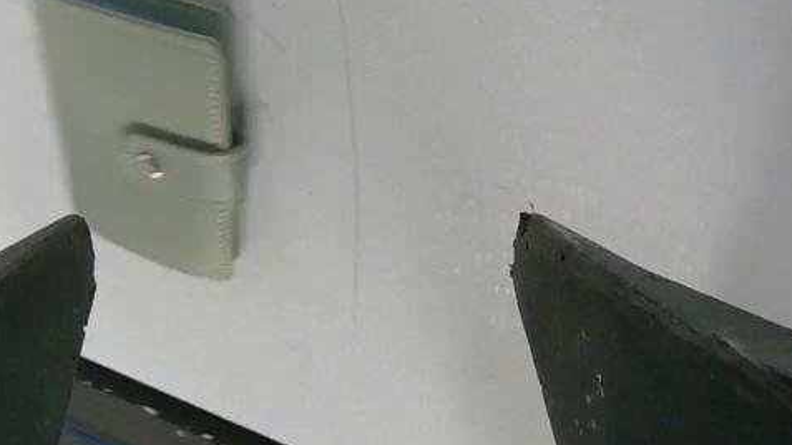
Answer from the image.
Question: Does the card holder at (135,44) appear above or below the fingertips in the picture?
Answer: above

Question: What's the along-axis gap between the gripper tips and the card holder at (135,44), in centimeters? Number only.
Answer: 8.9

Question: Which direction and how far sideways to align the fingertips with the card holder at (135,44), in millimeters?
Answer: left: 54

